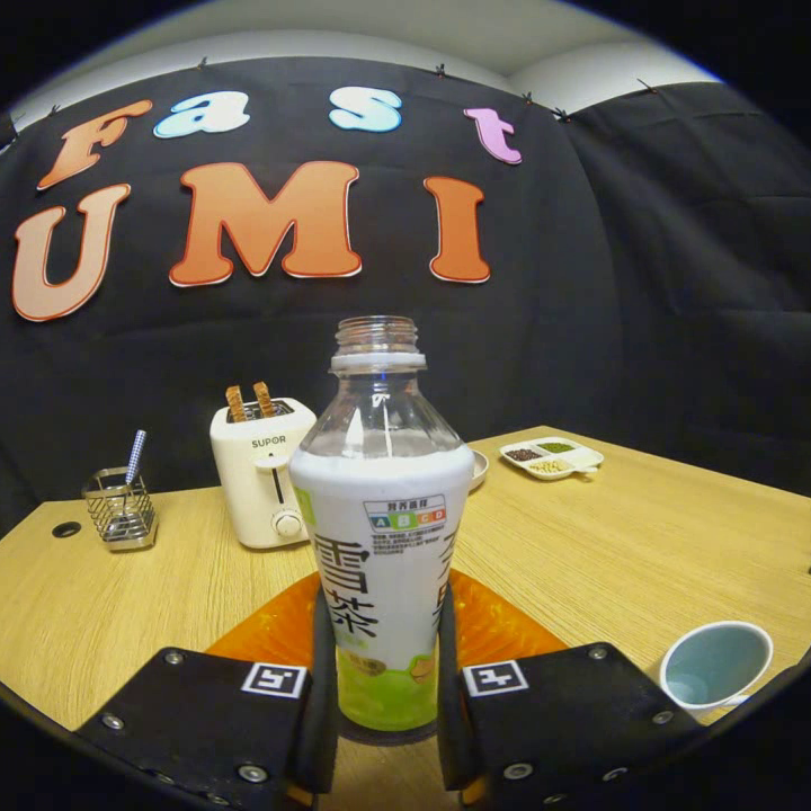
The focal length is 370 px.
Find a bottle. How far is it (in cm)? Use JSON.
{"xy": [383, 529], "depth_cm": 8.7}
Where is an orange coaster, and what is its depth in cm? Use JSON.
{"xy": [496, 631], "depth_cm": 9.1}
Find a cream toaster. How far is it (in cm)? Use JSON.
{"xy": [259, 479], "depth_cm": 34.0}
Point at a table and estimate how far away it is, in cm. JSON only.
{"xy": [648, 529], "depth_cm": 33.0}
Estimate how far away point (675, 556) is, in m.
0.272
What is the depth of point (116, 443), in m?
0.511
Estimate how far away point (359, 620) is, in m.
0.100
